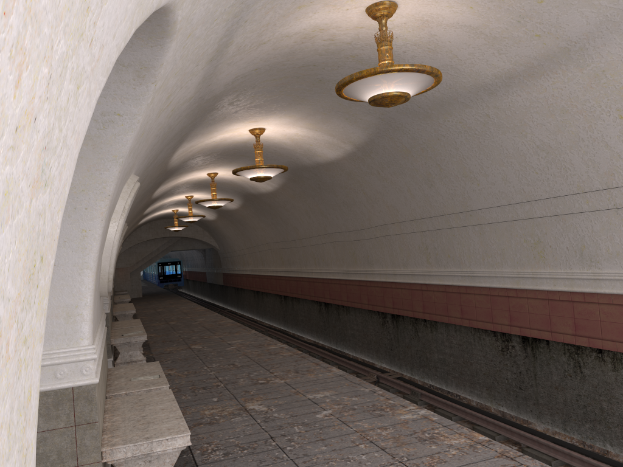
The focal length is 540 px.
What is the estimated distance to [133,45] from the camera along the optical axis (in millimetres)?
2685

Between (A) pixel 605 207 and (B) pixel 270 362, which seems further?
(B) pixel 270 362

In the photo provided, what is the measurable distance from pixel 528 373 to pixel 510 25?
4.96m

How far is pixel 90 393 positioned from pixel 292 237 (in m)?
13.2

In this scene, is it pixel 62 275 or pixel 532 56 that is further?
pixel 532 56

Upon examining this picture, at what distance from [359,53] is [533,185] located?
2831mm

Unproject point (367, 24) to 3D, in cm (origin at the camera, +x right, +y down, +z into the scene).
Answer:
(57, -214, 551)

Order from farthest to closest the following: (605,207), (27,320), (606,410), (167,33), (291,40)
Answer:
(606,410) → (605,207) → (291,40) → (167,33) → (27,320)

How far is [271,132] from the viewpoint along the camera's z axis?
1001 centimetres

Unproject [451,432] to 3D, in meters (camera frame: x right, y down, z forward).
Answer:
(1.27, 1.81, 4.91)

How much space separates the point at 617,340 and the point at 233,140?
721 centimetres

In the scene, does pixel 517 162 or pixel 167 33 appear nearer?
pixel 167 33

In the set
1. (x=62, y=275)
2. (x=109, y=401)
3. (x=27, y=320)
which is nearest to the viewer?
(x=27, y=320)

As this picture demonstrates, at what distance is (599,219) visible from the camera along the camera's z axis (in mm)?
6291

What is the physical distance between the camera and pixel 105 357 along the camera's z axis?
6.08 meters

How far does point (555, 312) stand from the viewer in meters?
7.14

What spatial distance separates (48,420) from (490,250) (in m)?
6.54

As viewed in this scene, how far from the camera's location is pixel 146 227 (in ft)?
89.9

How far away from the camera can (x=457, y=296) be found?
916 cm

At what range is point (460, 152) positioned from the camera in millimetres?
7781

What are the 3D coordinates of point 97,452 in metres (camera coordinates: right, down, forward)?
(-1.44, 1.47, 3.64)

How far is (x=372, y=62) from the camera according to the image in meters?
6.54

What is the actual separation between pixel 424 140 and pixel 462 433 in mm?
4593
